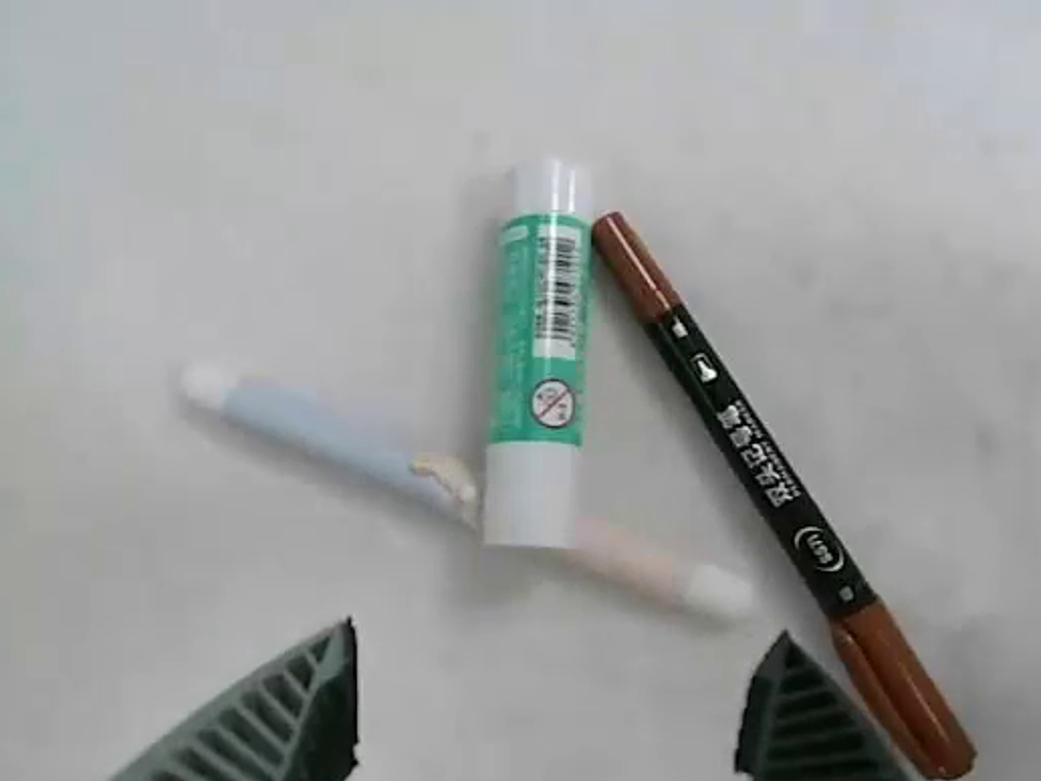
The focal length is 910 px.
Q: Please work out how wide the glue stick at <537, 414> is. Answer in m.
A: 0.020 m
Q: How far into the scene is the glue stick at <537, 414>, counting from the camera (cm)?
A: 21.0 cm
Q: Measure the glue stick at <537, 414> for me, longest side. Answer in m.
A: 0.089 m
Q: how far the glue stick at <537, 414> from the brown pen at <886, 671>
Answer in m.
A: 0.094 m
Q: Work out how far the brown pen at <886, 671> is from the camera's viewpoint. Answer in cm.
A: 19.8 cm
